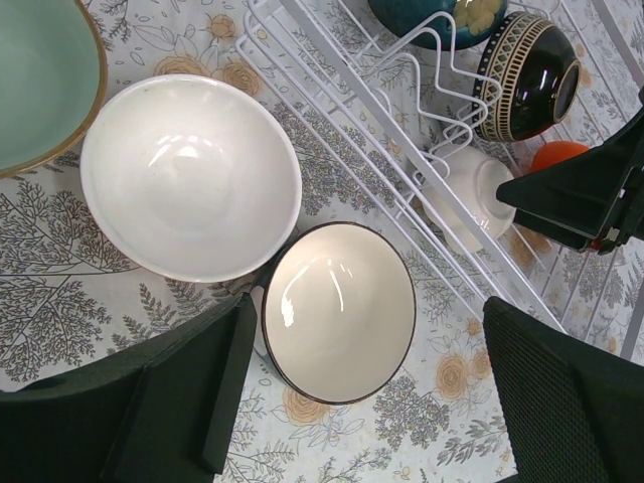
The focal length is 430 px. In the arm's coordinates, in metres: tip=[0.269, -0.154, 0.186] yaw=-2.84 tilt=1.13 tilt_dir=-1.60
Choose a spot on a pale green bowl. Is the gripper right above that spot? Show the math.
Pale green bowl: at (24, 57)
Where the gripper would land: (221, 305)
Offset right in the picture ~ -0.119 m
Offset up in the picture ~ 0.132 m
Picture right, in the arm's axes = (cos(yaw), sin(yaw)) = (cos(-2.84), sin(-2.84)) = (-0.955, -0.297)
Picture up, in the arm's axes = (-sin(yaw), cos(yaw)) = (0.297, -0.955)
Move = offset right * picture right + offset up * picture up = -0.119 * (-0.955, -0.297) + 0.132 * (0.297, -0.955) = (0.153, -0.091) m
Target = tip + move = (0.269, -0.154) + (0.153, -0.091) = (0.422, -0.245) m
Length of the move = sqrt(0.153**2 + (-0.091)**2) = 0.178 m
Lined up (within 0.02 m)? 0.178 >= 0.02, so no
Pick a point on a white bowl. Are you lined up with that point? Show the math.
White bowl: at (190, 178)
Where the gripper would land: (221, 305)
Offset right in the picture ~ -0.028 m
Offset up in the picture ~ 0.081 m
Picture right, in the arm's axes = (cos(yaw), sin(yaw)) = (cos(-2.84), sin(-2.84)) = (-0.955, -0.297)
Picture up, in the arm's axes = (-sin(yaw), cos(yaw)) = (0.297, -0.955)
Move = offset right * picture right + offset up * picture up = -0.028 * (-0.955, -0.297) + 0.081 * (0.297, -0.955) = (0.051, -0.069) m
Target = tip + move = (0.269, -0.154) + (0.051, -0.069) = (0.320, -0.223) m
Length of the move = sqrt(0.051**2 + (-0.069)**2) = 0.086 m
Lined up (within 0.02 m)? 0.086 >= 0.02, so no
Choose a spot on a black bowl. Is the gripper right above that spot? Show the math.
Black bowl: at (528, 59)
Where the gripper would land: (221, 305)
Offset right in the picture ~ 0.195 m
Offset up in the picture ~ 0.194 m
Picture right, in the arm's axes = (cos(yaw), sin(yaw)) = (cos(-2.84), sin(-2.84)) = (-0.955, -0.297)
Picture up, in the arm's axes = (-sin(yaw), cos(yaw)) = (0.297, -0.955)
Move = offset right * picture right + offset up * picture up = 0.195 * (-0.955, -0.297) + 0.194 * (0.297, -0.955) = (-0.129, -0.243) m
Target = tip + move = (0.269, -0.154) + (-0.129, -0.243) = (0.140, -0.397) m
Length of the move = sqrt((-0.129)**2 + (-0.243)**2) = 0.275 m
Lined up (within 0.02 m)? 0.275 >= 0.02, so no
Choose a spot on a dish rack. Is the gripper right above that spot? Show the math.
Dish rack: at (297, 42)
Where the gripper would land: (221, 305)
Offset right in the picture ~ 0.045 m
Offset up in the picture ~ 0.209 m
Picture right, in the arm's axes = (cos(yaw), sin(yaw)) = (cos(-2.84), sin(-2.84)) = (-0.955, -0.297)
Picture up, in the arm's axes = (-sin(yaw), cos(yaw)) = (0.297, -0.955)
Move = offset right * picture right + offset up * picture up = 0.045 * (-0.955, -0.297) + 0.209 * (0.297, -0.955) = (0.019, -0.213) m
Target = tip + move = (0.269, -0.154) + (0.019, -0.213) = (0.288, -0.367) m
Length of the move = sqrt(0.019**2 + (-0.213)**2) = 0.214 m
Lined up (within 0.02 m)? 0.214 >= 0.02, so no
